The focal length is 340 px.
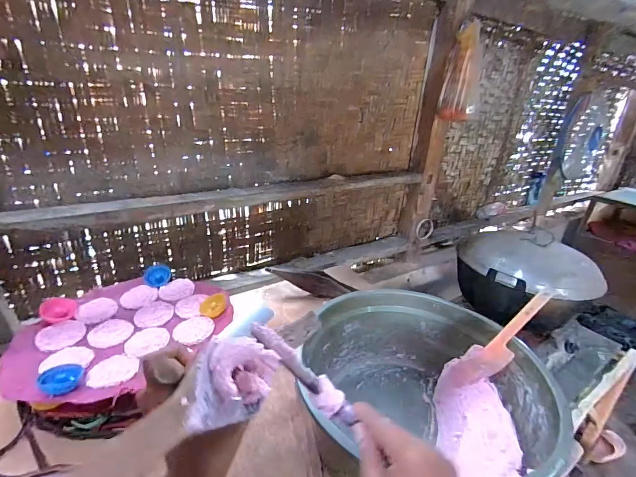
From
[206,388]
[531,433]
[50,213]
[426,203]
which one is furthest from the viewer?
[426,203]

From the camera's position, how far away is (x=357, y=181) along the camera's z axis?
3.683ft

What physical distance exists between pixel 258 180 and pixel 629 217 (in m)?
2.081

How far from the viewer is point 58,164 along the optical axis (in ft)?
2.604

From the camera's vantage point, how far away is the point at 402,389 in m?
0.694

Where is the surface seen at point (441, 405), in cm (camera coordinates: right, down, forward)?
(24.3, 32.6, 65.7)

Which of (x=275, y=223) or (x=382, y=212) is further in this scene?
(x=382, y=212)

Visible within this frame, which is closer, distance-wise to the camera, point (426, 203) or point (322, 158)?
point (322, 158)

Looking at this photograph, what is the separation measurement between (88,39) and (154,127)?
21.3cm

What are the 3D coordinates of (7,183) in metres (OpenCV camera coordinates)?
(-0.697, -0.124, 0.754)

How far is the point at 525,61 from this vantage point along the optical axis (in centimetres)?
132.2

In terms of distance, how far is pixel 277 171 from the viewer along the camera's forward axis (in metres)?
1.048

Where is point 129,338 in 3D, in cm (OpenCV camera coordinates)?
(-38.1, 20.1, 67.8)

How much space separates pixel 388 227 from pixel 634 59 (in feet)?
4.985

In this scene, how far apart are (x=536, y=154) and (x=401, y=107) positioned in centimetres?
97.1

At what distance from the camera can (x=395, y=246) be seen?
1350mm

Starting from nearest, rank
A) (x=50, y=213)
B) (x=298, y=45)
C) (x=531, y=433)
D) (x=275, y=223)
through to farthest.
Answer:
(x=531, y=433) < (x=50, y=213) < (x=298, y=45) < (x=275, y=223)

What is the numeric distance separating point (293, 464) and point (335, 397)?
0.332m

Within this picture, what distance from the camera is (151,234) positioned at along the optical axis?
925mm

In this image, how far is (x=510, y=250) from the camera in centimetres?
109.0

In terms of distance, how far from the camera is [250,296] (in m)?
0.966

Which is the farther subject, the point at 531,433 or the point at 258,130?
the point at 258,130

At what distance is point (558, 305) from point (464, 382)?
2.281 ft
